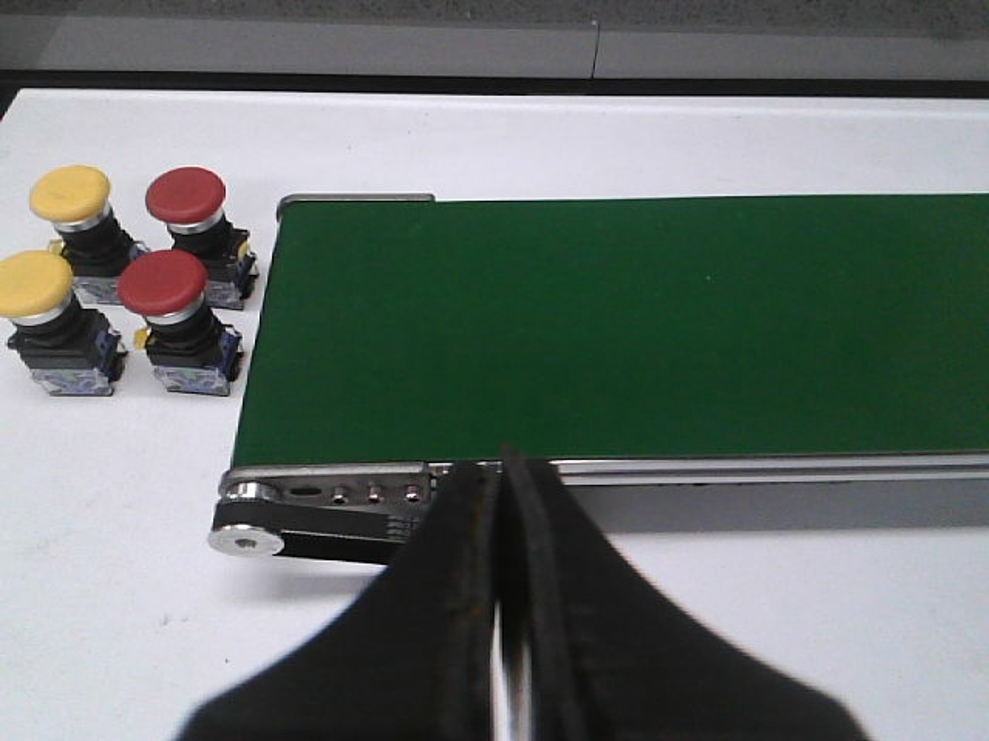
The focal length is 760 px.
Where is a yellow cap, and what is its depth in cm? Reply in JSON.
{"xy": [70, 193], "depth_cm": 37.8}
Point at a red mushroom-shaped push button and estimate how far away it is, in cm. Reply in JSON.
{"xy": [163, 284], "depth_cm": 34.2}
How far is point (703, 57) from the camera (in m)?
0.54
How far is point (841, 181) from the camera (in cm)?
50.5
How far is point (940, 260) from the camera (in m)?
0.37
